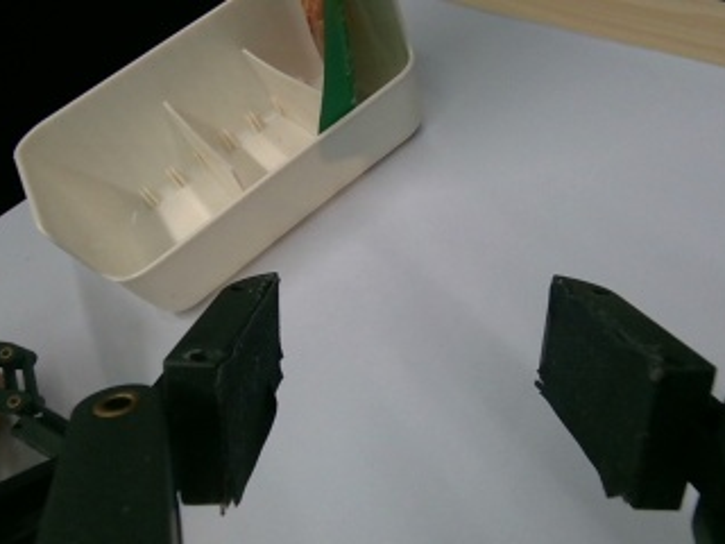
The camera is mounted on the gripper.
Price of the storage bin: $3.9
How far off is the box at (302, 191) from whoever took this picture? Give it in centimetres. around 29.7 centimeters
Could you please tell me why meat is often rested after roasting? Resting lets the juices settle back through the meat, so it stays moister when sliced.
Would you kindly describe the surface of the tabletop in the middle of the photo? It looks smooth and plain, with a pale grey-white colour and soft shadows.
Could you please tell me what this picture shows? The picture shows the two dark jaws of an open gripper over a pale surface, with an off-white divided container holding a green and brownish item behind them.
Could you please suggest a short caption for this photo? Open gripper beside a divided container
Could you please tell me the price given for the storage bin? The price given for the storage bin is $3.9.
